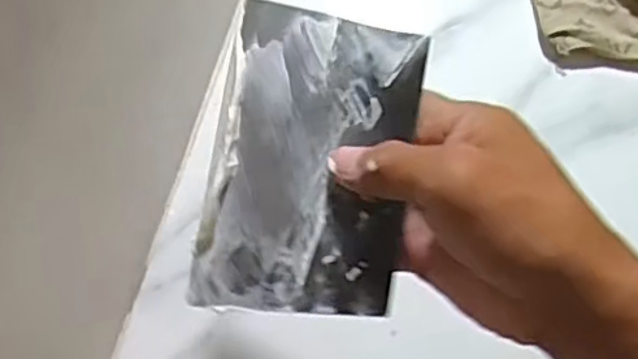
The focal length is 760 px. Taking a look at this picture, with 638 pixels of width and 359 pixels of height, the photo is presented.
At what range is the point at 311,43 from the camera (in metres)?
0.345

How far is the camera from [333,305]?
0.331 meters

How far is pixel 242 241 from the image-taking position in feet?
1.134

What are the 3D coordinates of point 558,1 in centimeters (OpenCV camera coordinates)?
(16.3, -12.1, 51.9)

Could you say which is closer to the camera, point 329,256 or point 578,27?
point 329,256

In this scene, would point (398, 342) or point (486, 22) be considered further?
point (486, 22)

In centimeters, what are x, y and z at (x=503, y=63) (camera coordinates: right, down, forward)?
(13.0, -8.2, 53.6)

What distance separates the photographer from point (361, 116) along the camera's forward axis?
336mm

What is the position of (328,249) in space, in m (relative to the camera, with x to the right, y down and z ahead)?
(0.004, 0.030, 0.334)

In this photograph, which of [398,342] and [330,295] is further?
[398,342]

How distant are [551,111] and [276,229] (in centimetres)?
26.3

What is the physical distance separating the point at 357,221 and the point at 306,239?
0.082 feet

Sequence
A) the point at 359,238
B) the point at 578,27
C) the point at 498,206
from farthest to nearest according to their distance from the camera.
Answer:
the point at 578,27 → the point at 359,238 → the point at 498,206

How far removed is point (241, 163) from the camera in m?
0.350

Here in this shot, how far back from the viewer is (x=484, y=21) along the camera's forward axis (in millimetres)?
542

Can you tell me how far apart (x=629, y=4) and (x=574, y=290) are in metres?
0.318

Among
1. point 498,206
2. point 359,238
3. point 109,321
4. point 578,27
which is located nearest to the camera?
point 498,206

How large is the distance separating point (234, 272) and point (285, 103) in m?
0.080

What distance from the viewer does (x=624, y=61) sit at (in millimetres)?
511

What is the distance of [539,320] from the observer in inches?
11.43

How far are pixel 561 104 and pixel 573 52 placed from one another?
0.116 feet

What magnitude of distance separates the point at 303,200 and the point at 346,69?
6.2 cm

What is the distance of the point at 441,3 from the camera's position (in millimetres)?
551
